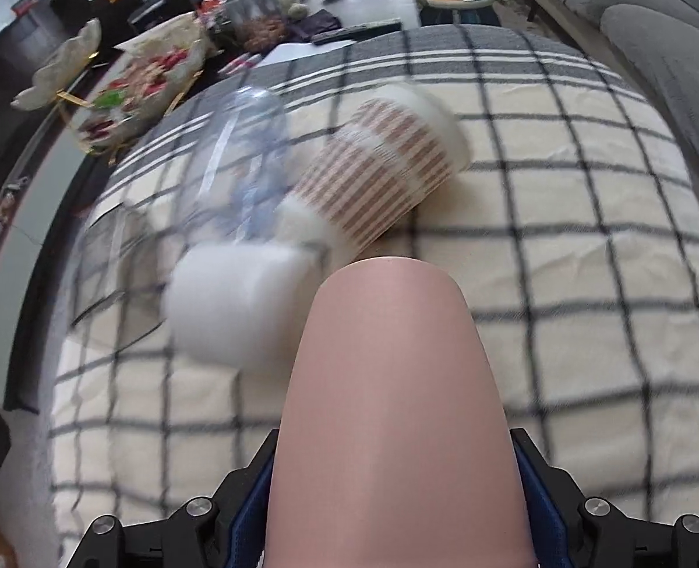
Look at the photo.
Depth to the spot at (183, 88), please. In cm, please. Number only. 46.0
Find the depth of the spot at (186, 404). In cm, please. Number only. 20.0
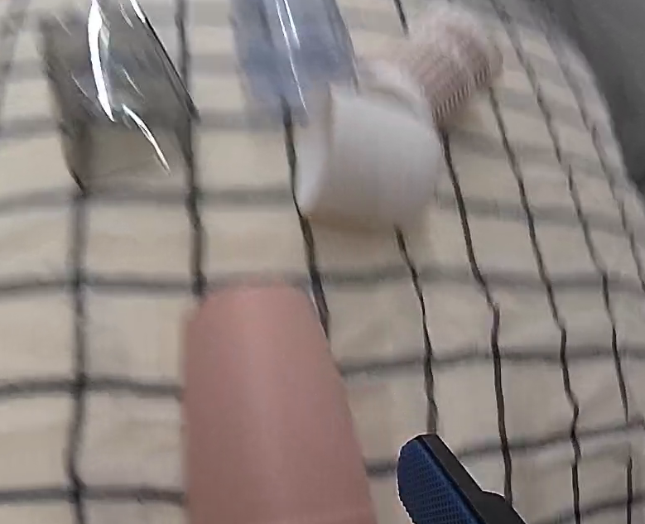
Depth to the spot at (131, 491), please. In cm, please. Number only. 19.2
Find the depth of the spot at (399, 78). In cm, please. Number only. 27.7
